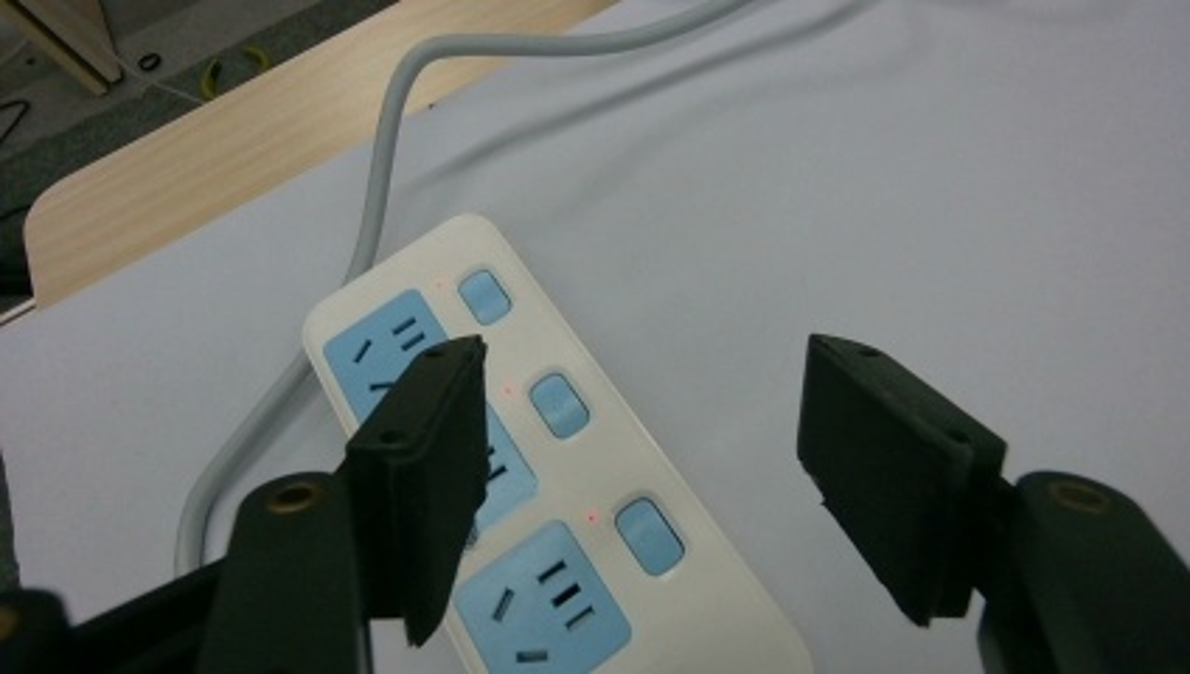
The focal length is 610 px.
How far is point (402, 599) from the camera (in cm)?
7.3
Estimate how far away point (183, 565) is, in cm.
19.2
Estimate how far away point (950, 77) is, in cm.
22.9
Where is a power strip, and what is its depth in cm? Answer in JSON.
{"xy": [610, 585], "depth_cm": 14.9}
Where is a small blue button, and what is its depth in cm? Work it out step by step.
Location: (559, 405)
Endpoints: (542, 379), (576, 430)
Apparent size = √((576 − 542)² + (430 − 379)²) = 61 px
Real size ≈ 1.8 cm
Depth = focal length × real size ÷ apparent size = 610 × 1.8 ÷ 61 = 18.0 cm
